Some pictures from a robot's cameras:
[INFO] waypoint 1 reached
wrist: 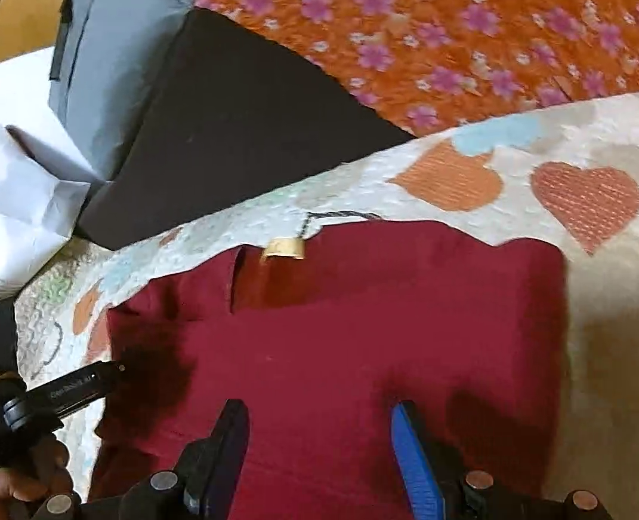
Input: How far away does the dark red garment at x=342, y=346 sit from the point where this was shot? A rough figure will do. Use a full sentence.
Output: Looking through the camera, the dark red garment at x=342, y=346 is about 211 millimetres away.
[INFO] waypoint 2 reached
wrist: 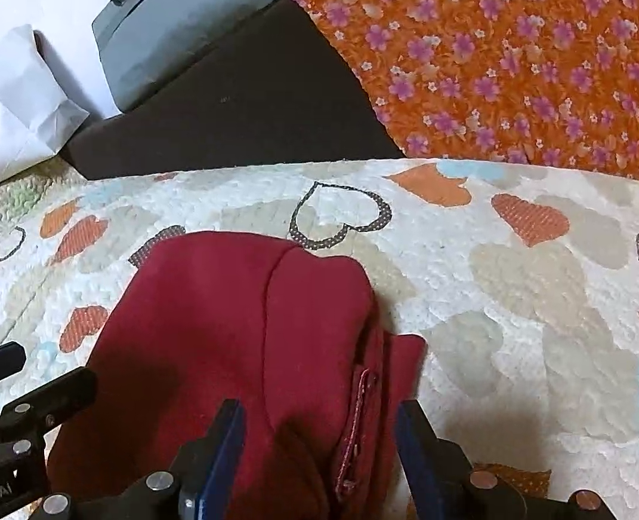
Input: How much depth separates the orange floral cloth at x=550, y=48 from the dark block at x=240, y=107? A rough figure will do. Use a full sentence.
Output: Behind the orange floral cloth at x=550, y=48, at a greater camera distance, sits the dark block at x=240, y=107, by 159 millimetres.
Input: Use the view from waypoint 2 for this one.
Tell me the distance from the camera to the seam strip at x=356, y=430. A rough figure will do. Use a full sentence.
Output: The z-distance from the camera to the seam strip at x=356, y=430 is 150 millimetres.
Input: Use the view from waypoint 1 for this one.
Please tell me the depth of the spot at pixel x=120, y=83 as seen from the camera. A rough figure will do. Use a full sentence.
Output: Along the camera's viewing axis, the spot at pixel x=120, y=83 is 401 millimetres out.
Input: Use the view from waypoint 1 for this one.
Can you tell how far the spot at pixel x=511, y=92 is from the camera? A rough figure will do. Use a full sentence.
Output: Relative to the camera, the spot at pixel x=511, y=92 sits at a depth of 314 millimetres.
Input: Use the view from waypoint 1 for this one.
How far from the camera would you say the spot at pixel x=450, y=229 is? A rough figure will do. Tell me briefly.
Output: The depth of the spot at pixel x=450, y=229 is 237 millimetres.
